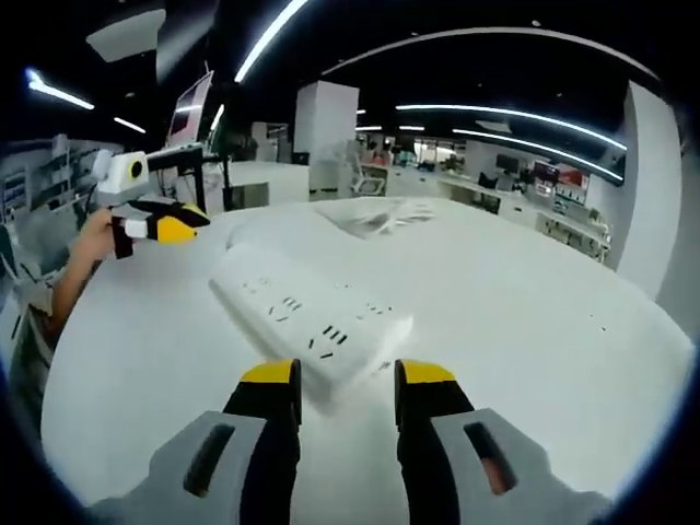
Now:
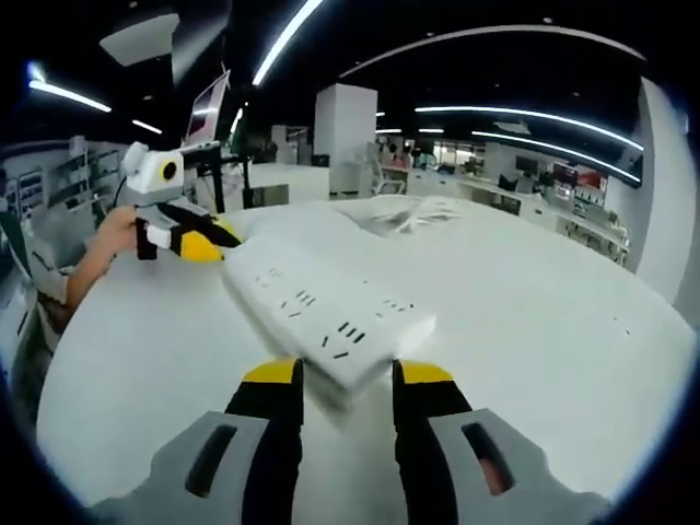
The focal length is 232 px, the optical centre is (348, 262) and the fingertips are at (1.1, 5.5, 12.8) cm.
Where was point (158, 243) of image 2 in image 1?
[135, 235]
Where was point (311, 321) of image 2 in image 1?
[297, 324]
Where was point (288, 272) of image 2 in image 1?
[273, 279]
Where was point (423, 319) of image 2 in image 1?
[401, 321]
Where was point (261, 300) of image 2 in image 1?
[250, 305]
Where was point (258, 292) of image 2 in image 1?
[246, 298]
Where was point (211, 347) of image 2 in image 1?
[202, 351]
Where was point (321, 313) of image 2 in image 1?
[306, 317]
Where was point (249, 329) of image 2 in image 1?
[238, 333]
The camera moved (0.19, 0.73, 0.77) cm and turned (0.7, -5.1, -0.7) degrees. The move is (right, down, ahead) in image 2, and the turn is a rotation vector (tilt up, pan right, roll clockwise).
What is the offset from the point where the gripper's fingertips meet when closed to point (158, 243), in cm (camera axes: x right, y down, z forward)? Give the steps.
Same point in image 1: (135, 235)
Lens distortion: too large to triangulate
Depth by eye ≈ 19.0 cm
Right of the camera ≈ -20.8 cm
Down from the camera ≈ -2.1 cm
From the fingertips = (right, down, depth) − fingertips = (-20.8, -2.1, 19.0) − (1.1, 5.5, 12.8) = (-21.9, -7.6, 6.2) cm
Between the fingers? no
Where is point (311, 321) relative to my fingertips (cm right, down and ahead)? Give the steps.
Same point in image 1: (297, 324)
Lens distortion: small
Corrected for the turn = (297, 324) rotated by (-0.7, 5.1, 0.7) degrees = (317, 326)
Disparity in x = 317 − 311 = 6 px, too small to triangulate
Depth by eye ≈ 13.8 cm
Right of the camera = (x − centre x) × depth ÷ focal length = (311 − 348) × 13.8 ÷ 232 = -2.2 cm
Down from the camera = (y − centre y) × depth ÷ focal length = (321 − 262) × 13.8 ÷ 232 = 3.5 cm
From the fingertips = (right, down, depth) − fingertips = (-2.2, 3.5, 13.8) − (1.1, 5.5, 12.8) = (-3.3, -2.0, 1.0) cm
Between the fingers? no
